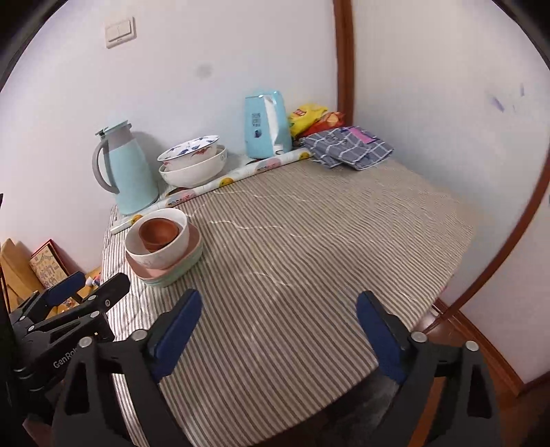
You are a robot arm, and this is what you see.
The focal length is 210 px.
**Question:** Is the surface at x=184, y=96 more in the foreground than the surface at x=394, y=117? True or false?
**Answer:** true

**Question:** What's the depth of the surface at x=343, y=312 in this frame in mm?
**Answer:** 276

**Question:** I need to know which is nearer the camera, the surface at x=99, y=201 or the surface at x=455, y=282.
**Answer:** surface at x=99, y=201

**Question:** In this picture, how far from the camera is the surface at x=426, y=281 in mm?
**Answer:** 295

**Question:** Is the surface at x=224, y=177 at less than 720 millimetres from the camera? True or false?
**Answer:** true

